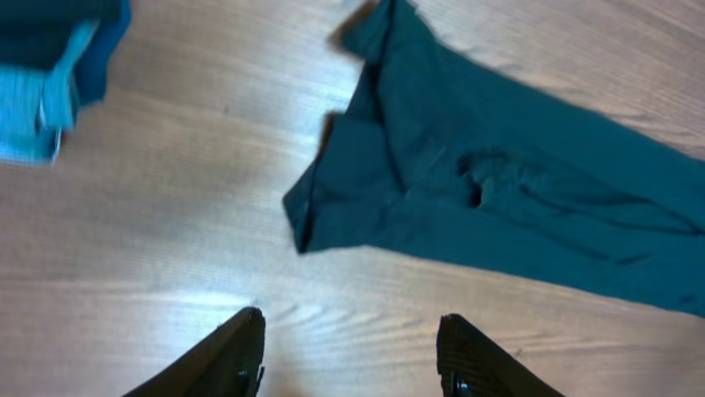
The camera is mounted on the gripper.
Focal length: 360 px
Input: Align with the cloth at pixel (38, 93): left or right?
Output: left
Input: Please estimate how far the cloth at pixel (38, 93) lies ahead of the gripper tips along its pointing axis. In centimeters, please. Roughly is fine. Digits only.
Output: 14
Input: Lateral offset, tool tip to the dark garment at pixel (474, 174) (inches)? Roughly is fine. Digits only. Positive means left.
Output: -5
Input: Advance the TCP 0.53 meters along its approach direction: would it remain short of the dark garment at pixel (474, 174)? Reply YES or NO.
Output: NO.
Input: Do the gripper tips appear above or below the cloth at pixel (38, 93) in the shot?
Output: Below.
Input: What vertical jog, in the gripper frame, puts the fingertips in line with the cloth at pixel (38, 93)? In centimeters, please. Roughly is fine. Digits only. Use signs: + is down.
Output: -4
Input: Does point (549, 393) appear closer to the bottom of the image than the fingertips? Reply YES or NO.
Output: YES.
